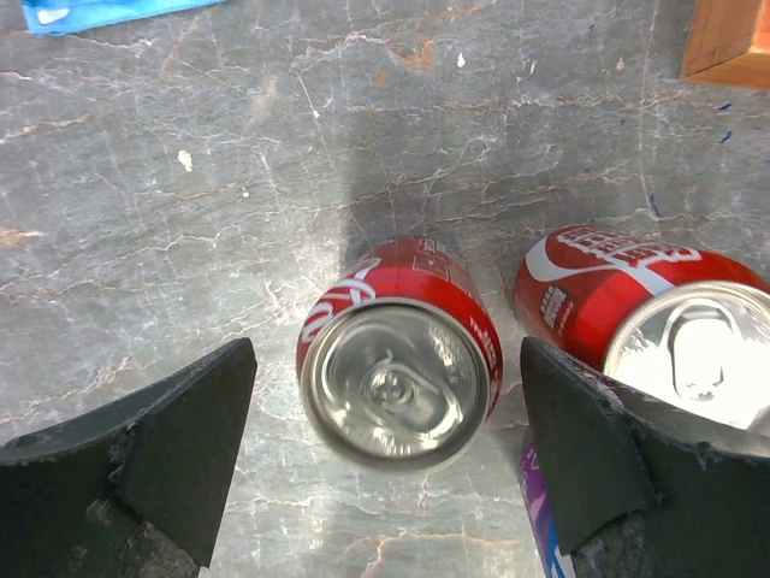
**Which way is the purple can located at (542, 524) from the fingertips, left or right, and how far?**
Right by 68 millimetres.

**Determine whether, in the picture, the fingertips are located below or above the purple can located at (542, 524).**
Above.

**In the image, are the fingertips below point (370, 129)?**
Yes.

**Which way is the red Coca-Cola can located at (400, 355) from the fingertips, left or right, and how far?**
Right by 4 millimetres.

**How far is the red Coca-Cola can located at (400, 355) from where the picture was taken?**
130 millimetres.

